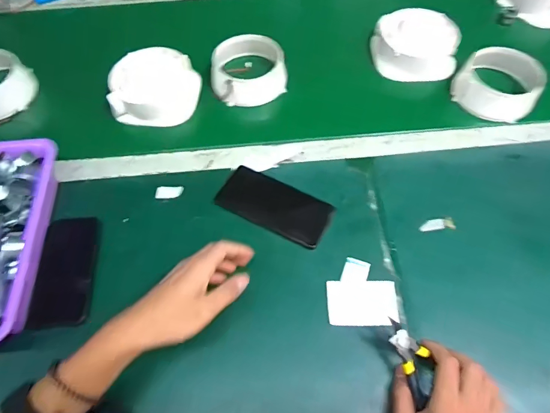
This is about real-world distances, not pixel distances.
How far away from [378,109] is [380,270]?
76.3 cm

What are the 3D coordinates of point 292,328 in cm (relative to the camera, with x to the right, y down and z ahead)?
(2.1, 14.6, 45.2)

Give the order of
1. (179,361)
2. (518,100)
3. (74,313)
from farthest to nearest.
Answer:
1. (518,100)
2. (74,313)
3. (179,361)

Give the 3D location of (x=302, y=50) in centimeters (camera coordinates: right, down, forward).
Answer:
(8.0, -44.4, 106.9)

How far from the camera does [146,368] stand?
400 mm

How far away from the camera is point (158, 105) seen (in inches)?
25.20

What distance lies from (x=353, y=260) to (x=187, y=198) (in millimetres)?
251

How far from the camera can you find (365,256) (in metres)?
0.501

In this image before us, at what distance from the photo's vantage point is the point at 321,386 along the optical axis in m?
0.423

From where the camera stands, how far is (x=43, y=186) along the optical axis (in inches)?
18.95

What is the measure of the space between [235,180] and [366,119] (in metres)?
0.735

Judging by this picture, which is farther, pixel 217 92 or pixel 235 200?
pixel 217 92

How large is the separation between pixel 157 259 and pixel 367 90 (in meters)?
0.859

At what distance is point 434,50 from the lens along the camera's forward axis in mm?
647

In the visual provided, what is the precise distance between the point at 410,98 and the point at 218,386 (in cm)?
93.5

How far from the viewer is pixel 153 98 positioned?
635 millimetres

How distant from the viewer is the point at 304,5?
996 millimetres

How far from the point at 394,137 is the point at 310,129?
60.6 centimetres

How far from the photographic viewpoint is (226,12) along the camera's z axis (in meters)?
0.963

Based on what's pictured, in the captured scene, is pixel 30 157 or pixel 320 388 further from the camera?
pixel 30 157

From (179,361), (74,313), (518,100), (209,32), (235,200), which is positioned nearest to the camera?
(179,361)

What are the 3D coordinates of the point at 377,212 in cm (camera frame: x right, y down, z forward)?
(14.7, 0.9, 53.6)

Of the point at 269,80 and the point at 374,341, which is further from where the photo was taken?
the point at 269,80
